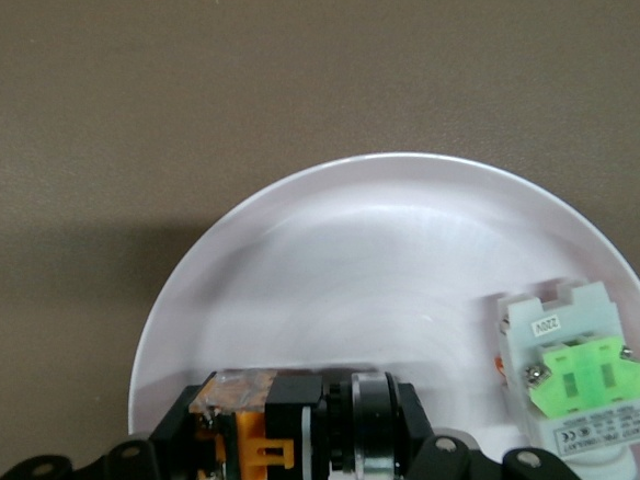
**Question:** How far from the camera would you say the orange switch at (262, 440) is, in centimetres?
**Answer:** 12.4

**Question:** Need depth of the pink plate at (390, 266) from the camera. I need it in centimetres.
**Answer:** 15.2

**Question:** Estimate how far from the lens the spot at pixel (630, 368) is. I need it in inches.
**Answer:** 5.0

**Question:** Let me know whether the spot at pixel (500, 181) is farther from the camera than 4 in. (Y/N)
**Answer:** Y.

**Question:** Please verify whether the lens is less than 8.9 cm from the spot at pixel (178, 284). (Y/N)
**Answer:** N.

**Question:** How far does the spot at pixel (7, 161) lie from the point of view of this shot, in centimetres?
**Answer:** 16.0

